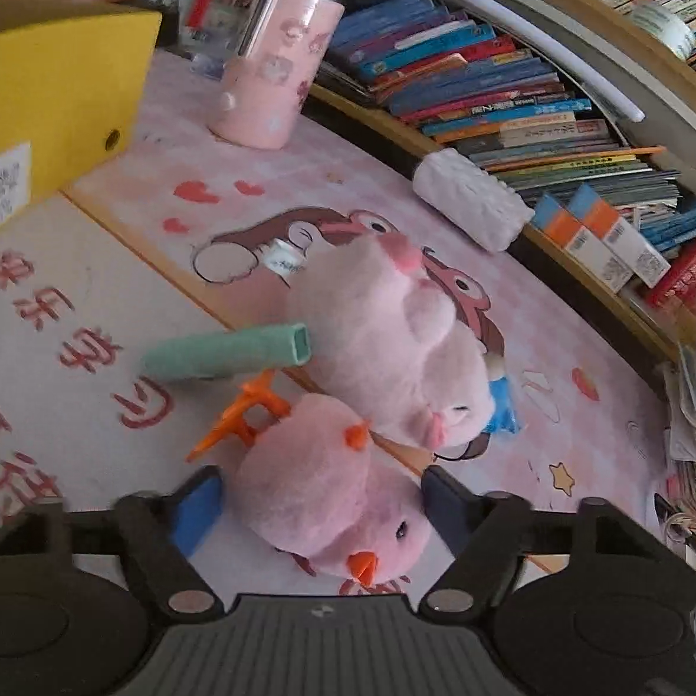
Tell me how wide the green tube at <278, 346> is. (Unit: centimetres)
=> 1.6
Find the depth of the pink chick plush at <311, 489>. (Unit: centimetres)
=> 12.9
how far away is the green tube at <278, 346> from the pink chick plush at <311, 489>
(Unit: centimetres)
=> 5.3
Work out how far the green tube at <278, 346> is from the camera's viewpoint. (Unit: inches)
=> 6.1
